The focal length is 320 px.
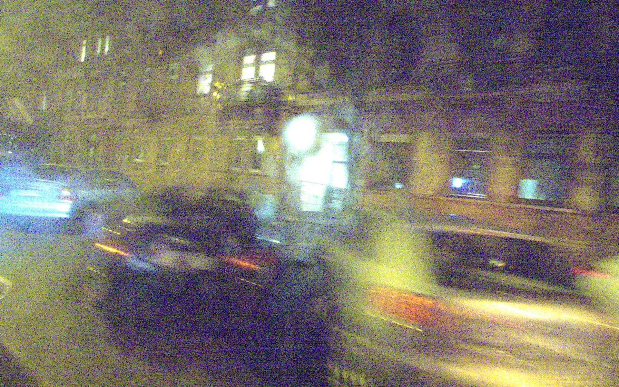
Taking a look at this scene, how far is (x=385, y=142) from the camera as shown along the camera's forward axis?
11899 millimetres

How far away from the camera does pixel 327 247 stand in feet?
12.8

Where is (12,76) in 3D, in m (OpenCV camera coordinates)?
(-30.25, -12.24, 32.28)

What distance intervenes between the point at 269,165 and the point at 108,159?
48.2 ft

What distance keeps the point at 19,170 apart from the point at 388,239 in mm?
7866

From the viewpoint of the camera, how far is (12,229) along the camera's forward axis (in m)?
6.64

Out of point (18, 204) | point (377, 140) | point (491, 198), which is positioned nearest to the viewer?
point (18, 204)

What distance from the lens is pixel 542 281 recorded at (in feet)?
7.27

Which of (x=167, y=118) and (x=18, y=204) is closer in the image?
(x=18, y=204)

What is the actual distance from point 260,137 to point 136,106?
1060 cm

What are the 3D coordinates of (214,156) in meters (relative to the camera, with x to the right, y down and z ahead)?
(-4.88, -2.22, 16.17)

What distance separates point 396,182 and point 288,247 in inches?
376

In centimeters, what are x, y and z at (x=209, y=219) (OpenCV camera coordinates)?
(-102, 17, 318)

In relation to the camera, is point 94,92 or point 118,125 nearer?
point 118,125

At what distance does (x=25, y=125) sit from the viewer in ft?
80.2

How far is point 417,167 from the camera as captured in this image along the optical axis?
10881 mm

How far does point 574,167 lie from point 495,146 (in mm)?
1992

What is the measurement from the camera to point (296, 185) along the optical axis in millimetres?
13717

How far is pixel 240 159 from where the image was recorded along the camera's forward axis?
18.6 meters

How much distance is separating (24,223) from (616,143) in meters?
12.0

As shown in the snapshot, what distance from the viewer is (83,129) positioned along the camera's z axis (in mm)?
23591

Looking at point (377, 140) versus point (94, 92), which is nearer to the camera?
point (377, 140)

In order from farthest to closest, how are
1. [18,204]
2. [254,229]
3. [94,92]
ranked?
[94,92] > [18,204] > [254,229]
